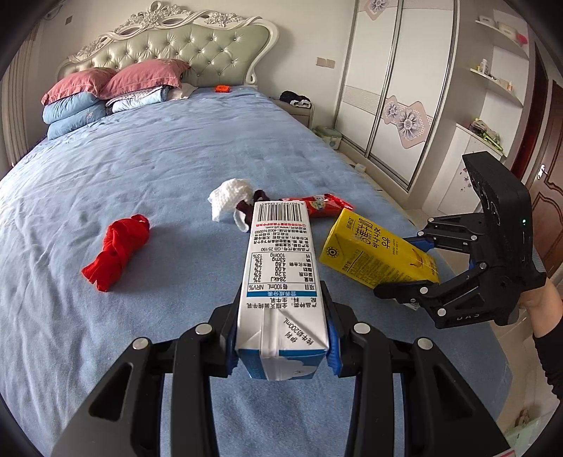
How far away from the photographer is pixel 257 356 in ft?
0.254

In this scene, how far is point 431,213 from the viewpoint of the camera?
134.5 cm

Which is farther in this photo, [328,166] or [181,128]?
[181,128]

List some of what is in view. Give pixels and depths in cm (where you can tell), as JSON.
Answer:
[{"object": "blue bed", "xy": [158, 169], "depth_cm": 36.2}, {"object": "crumpled white tissue", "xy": [229, 197], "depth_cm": 24.4}, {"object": "padded headboard", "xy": [197, 49]}, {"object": "red cloth", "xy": [118, 246], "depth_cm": 16.6}, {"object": "wardrobe", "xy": [398, 91], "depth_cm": 118.6}]

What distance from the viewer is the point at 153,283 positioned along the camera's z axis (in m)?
0.183

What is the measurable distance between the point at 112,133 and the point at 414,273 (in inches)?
38.34

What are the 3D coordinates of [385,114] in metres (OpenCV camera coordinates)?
(0.811, -0.952, 1.379)

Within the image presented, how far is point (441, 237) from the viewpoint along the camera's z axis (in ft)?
0.586

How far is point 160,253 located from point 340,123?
2.222 meters

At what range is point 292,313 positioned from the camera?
0.086 metres

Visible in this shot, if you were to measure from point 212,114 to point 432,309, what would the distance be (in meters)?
0.859

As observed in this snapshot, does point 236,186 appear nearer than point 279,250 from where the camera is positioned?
No

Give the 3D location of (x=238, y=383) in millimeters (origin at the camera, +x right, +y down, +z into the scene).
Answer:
(-33, 108, 129)

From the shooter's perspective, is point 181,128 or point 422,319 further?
point 181,128

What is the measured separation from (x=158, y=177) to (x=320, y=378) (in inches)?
15.30

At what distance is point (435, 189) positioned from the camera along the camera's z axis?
1270 millimetres

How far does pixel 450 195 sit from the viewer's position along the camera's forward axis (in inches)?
46.19

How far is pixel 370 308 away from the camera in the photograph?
19.2cm
